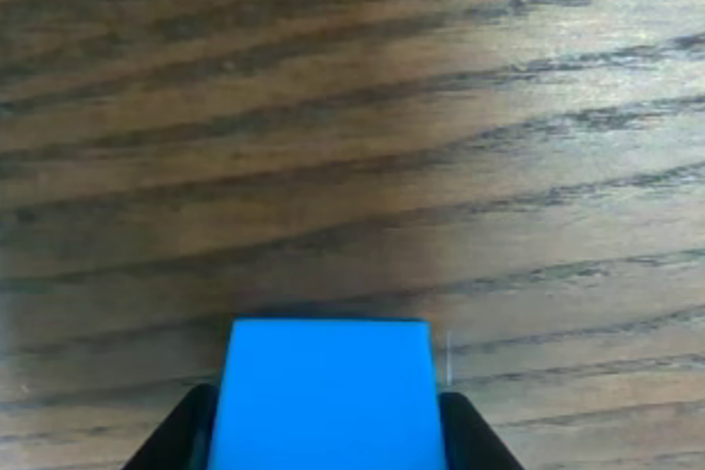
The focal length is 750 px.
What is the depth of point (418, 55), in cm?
8.1
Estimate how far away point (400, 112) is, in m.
0.085
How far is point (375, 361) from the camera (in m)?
0.091
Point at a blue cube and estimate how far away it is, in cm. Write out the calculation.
Pixel: (329, 468)
Edge pixels: (211, 462), (443, 462)
Apparent size = 443 - 211 = 232 px
Real size ≈ 2.4 cm
Distance = focal length · real size / apparent size = 750 · 2.4 / 232 = 7.8 cm
